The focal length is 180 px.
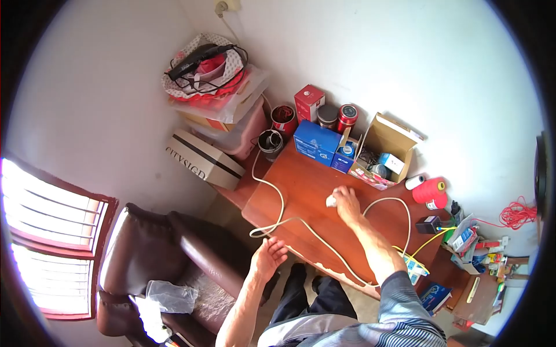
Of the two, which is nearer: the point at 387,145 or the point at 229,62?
the point at 229,62

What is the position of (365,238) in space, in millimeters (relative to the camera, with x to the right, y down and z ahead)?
(247, 175, 429)

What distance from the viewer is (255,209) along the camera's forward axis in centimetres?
69.6

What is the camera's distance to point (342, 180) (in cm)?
68.5

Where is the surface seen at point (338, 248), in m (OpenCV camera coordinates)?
(0.231, 0.274, 0.599)

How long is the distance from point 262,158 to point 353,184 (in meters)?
0.438

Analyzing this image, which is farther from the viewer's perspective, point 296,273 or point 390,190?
point 296,273

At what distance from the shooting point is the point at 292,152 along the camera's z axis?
2.490 ft

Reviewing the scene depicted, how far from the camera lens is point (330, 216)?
62.8cm

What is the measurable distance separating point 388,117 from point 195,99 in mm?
644

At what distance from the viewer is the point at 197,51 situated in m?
0.507

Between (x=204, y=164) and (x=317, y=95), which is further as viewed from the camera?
(x=204, y=164)

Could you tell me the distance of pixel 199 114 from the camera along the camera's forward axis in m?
0.546

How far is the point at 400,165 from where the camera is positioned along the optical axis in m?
0.499

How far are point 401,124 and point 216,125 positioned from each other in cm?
62.2

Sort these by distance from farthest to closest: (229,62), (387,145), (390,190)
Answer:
1. (390,190)
2. (387,145)
3. (229,62)

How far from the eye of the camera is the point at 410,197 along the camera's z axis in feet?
1.952

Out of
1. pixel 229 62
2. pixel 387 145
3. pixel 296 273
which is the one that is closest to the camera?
pixel 229 62

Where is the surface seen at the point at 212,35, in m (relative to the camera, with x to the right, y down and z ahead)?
(-0.260, -0.566, 0.523)

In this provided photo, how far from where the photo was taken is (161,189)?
2.851 ft

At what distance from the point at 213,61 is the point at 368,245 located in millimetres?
756

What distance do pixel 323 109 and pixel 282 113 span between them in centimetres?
21.8

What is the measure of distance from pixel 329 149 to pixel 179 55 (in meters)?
0.713
